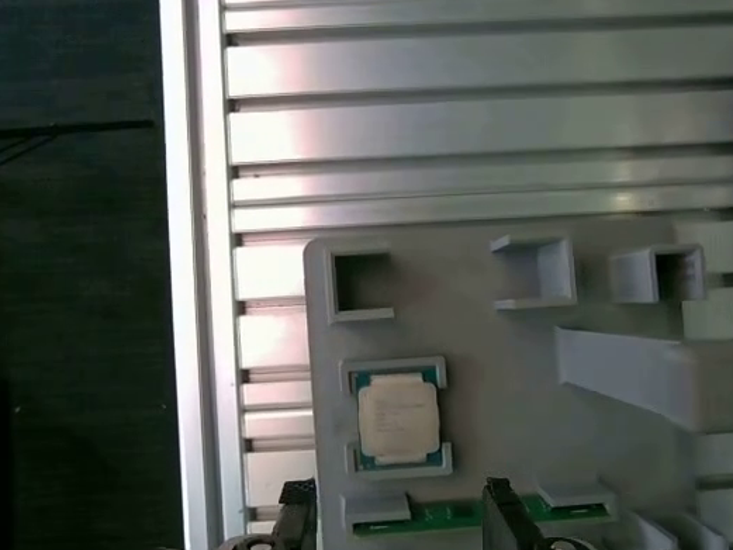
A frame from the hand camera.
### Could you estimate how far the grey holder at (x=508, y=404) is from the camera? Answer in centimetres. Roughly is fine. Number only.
32

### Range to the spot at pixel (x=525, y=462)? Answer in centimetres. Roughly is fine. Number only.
32

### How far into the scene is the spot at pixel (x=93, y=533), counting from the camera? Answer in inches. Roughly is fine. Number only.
45

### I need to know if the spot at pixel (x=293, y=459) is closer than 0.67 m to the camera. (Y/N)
Y

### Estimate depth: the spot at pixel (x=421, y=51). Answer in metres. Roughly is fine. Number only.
0.33

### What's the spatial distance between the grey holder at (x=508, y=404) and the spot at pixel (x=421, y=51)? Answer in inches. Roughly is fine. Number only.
8

